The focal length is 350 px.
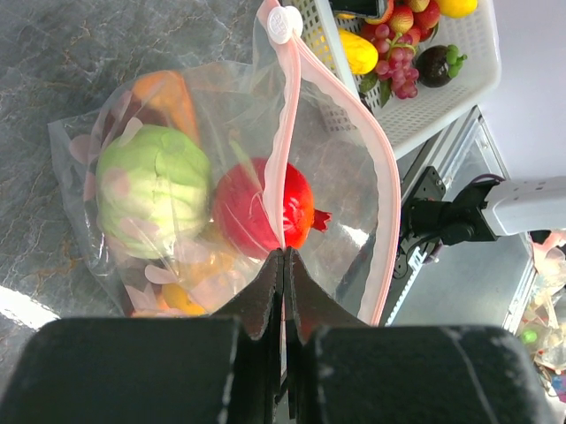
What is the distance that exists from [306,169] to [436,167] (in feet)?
1.008

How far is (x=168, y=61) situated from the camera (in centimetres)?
36.0

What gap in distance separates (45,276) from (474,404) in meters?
0.366

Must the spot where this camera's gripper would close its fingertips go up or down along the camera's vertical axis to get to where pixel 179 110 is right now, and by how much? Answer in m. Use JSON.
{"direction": "up", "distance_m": 0.100}

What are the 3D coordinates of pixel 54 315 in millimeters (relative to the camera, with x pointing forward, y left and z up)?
(313, 213, -94)

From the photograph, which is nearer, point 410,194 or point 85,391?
point 85,391

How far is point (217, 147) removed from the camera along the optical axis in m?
0.277

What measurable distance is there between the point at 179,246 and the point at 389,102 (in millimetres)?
429

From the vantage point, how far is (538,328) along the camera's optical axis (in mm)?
1122

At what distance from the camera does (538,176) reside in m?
0.781

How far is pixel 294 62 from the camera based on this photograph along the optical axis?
15.9 centimetres

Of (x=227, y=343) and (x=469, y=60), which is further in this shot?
(x=469, y=60)

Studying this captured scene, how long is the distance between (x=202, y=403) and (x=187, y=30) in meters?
0.413

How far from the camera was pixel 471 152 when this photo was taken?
71.4 cm

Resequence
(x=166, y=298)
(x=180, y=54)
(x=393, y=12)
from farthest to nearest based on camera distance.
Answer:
(x=393, y=12), (x=180, y=54), (x=166, y=298)

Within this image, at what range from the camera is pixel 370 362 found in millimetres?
31

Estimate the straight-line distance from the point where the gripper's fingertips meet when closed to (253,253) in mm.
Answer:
101

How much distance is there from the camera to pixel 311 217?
259mm

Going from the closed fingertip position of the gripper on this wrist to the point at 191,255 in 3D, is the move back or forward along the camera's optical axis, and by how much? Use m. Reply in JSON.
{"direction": "forward", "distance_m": 0.111}

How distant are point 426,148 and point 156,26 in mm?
480

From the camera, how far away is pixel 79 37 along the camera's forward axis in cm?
31.3

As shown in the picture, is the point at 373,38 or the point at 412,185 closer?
the point at 373,38

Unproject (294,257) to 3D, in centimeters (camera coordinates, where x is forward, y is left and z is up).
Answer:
(13.6, -0.2, -1.7)

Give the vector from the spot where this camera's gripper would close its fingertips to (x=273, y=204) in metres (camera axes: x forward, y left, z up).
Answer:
(0.008, 0.005, 0.022)

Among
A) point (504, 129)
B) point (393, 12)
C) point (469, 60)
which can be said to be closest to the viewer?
point (393, 12)

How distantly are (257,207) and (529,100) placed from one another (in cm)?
67.5

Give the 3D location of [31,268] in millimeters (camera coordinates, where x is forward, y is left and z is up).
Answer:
(302, 226, -49)
